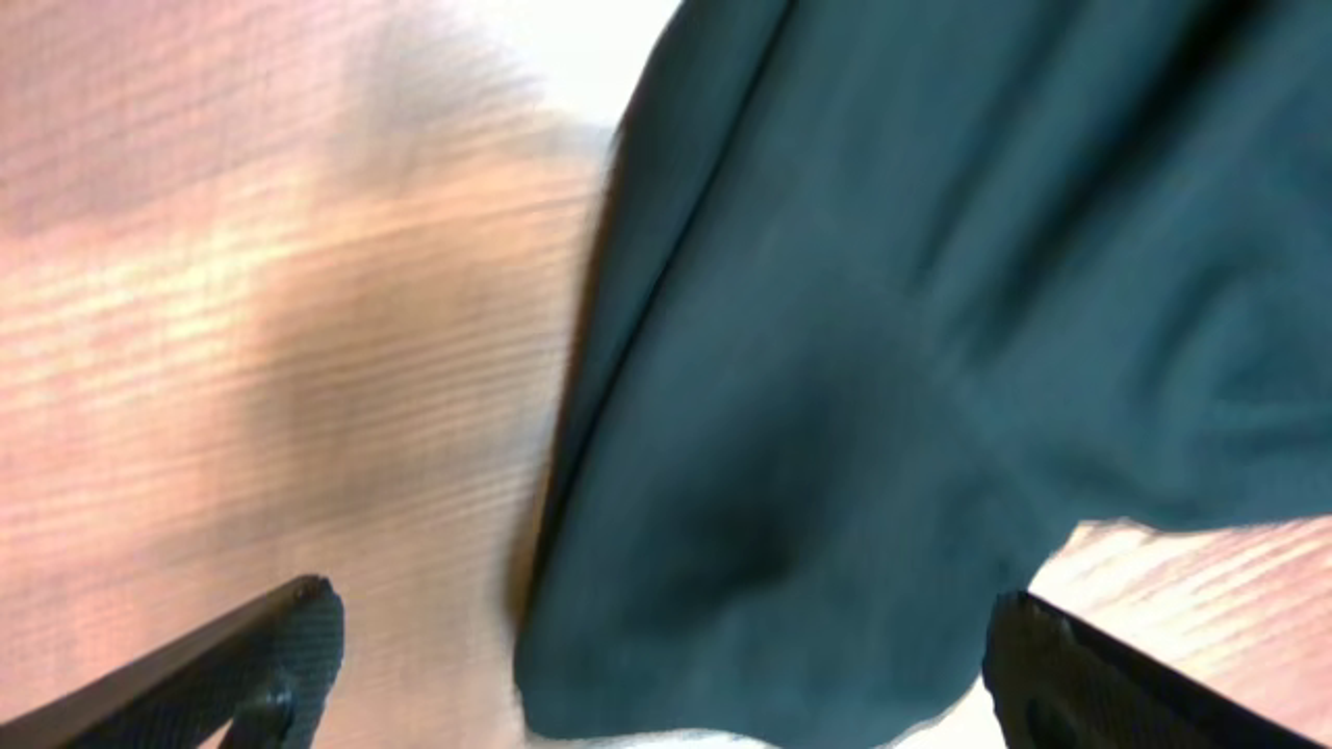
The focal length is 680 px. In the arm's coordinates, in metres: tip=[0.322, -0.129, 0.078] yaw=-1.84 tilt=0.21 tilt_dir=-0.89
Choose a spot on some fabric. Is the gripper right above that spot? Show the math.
Fabric: at (960, 325)
Where the gripper would land: (624, 411)
Gap right in the picture ≈ 0.093 m
Gap up in the picture ≈ 0.021 m
Picture right, in the arm's axes = (cos(yaw), sin(yaw)) = (cos(-1.84), sin(-1.84)) = (-0.266, -0.964)
Picture up, in the arm's axes = (-sin(yaw), cos(yaw)) = (0.964, -0.266)
Move = gap right * picture right + gap up * picture up = 0.093 * (-0.266, -0.964) + 0.021 * (0.964, -0.266) = (-0.004, -0.095) m
New position = tip + move = (0.322, -0.129) + (-0.004, -0.095) = (0.318, -0.224) m
Distance to move = sqrt((-0.004)^2 + (-0.095)^2) = 0.095 m
Lined up (within 0.02 m)? 0.095 >= 0.02, so no
